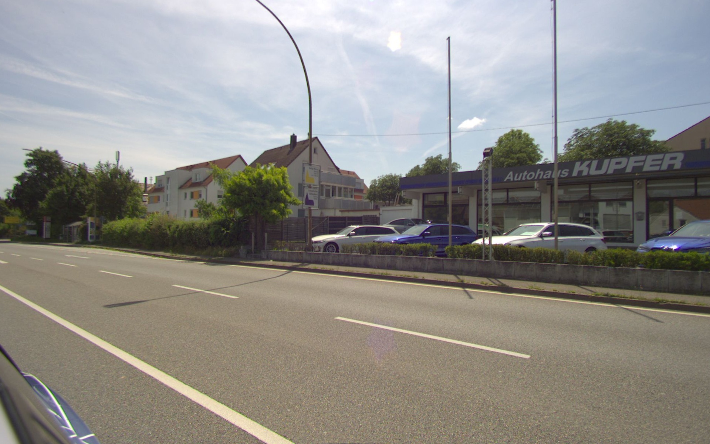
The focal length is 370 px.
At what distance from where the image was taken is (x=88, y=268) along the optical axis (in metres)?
15.4

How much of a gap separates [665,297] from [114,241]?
4121 cm

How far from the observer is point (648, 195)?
17239 millimetres

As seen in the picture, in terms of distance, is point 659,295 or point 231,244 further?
point 231,244

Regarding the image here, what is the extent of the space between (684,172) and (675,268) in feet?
32.3

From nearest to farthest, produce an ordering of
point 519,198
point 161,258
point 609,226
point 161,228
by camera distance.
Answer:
point 609,226, point 161,258, point 519,198, point 161,228

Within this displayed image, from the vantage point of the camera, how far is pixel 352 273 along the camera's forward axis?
1125cm

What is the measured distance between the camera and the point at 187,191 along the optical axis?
59.2m

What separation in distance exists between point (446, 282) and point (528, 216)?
2562 centimetres

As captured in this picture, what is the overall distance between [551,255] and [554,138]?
2.96 meters

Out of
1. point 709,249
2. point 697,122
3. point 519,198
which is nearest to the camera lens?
point 709,249

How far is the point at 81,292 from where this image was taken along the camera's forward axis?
29.6ft

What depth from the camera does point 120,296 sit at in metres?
8.54

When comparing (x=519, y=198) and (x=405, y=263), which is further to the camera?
(x=519, y=198)

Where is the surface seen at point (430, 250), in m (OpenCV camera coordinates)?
(2.53, 0.90, 11.53)

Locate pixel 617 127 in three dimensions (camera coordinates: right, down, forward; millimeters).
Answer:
(26444, -8909, 36404)

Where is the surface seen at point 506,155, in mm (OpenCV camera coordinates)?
(18126, -7270, 42571)

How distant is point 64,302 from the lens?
25.4 feet

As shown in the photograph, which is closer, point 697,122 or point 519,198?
point 519,198

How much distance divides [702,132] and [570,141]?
543 inches

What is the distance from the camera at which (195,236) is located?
20.4 meters

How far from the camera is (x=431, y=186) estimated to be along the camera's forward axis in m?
21.5

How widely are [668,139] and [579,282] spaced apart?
4624 centimetres
